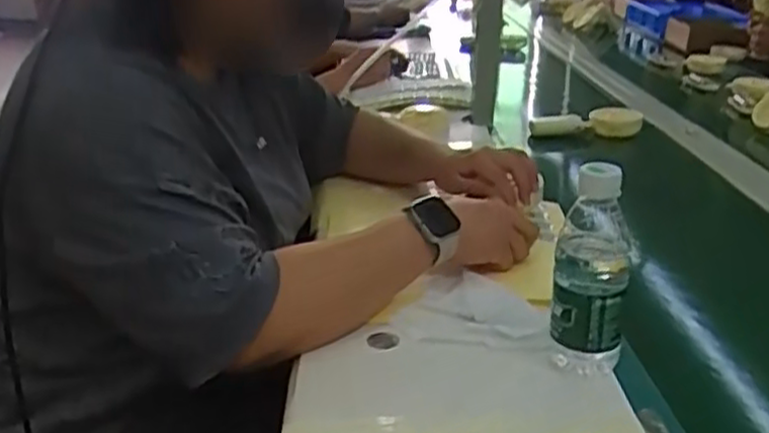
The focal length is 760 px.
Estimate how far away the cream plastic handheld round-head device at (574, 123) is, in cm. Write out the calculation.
Edge pixels: (529, 120), (642, 123)
Actual size ≈ 19.2 cm
Size in pixels = sqrt((642 - 529)^2 + (123 - 120)^2) = 113 px
Depth = focal length * actual size / size in pixels = 760 * 19.2 / 113 = 129.1 cm
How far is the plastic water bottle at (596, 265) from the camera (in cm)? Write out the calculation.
Edge pixels: (607, 161), (582, 361)
Actual size ≈ 16.4 cm
Size in pixels = sqrt((607 - 582)^2 + (361 - 161)^2) = 202 px
Depth = focal length * actual size / size in pixels = 760 * 16.4 / 202 = 61.7 cm
